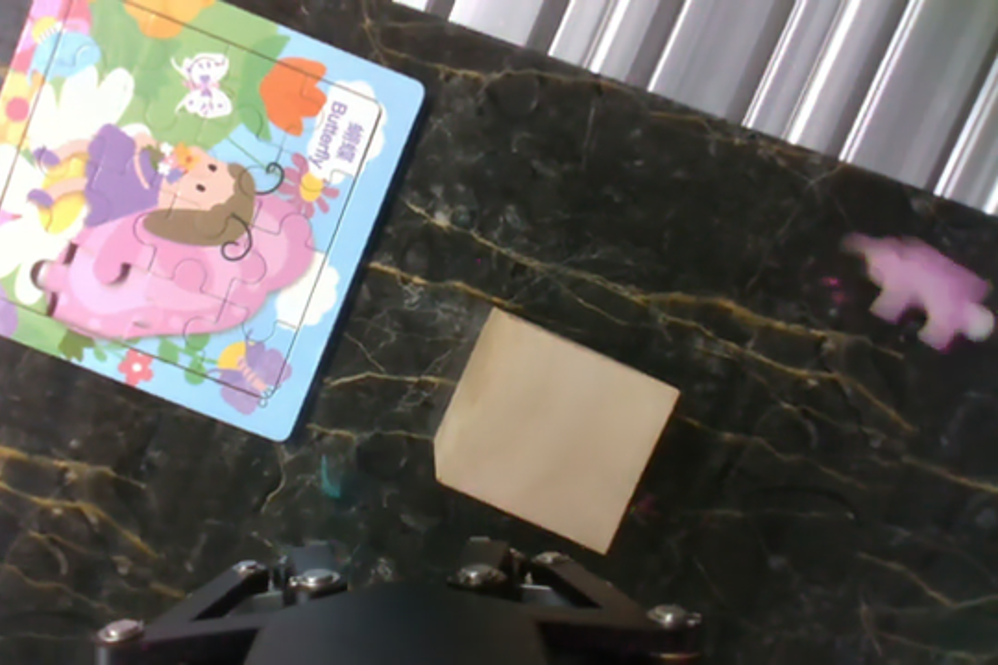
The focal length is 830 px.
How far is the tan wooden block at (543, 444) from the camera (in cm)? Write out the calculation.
True size ≈ 5.8 cm
Endpoints: (512, 514), (586, 349)
Size in pixels = √((586 − 512)² + (514 − 349)²) = 181 px
Depth = focal length × true size / size in pixels = 830 × 5.8 / 181 = 26.6 cm
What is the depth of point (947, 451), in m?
0.326
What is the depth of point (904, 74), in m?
0.319
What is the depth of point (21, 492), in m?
0.332
